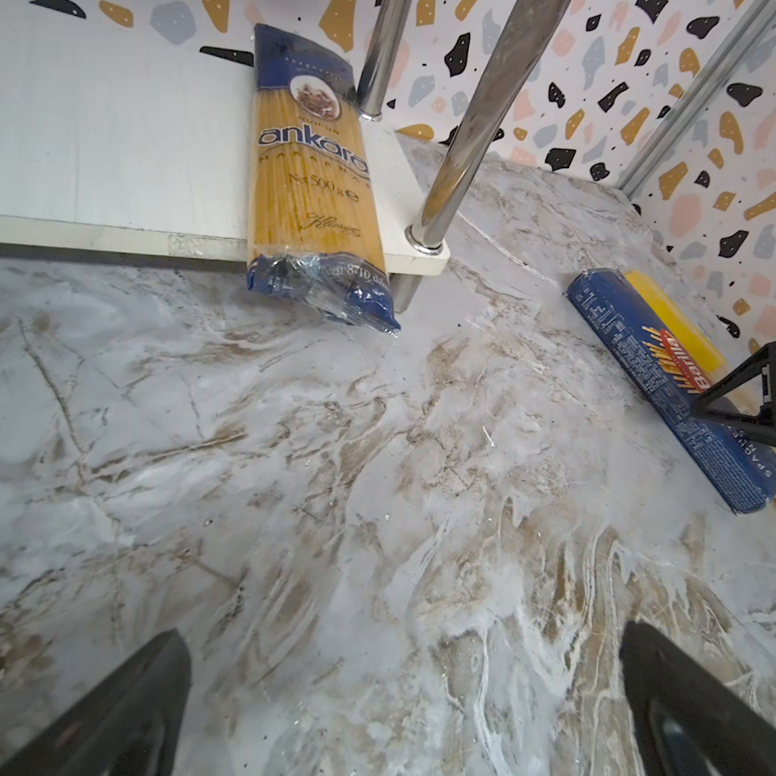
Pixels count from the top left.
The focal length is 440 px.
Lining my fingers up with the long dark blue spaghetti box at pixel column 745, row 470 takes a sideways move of 31.2 centimetres right.
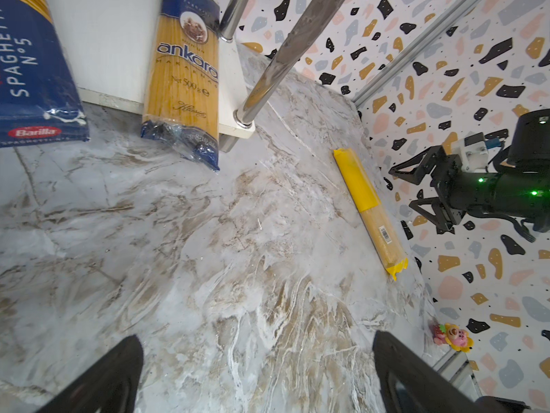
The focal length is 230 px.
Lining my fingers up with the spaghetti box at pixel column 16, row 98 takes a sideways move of 16.4 centimetres left.
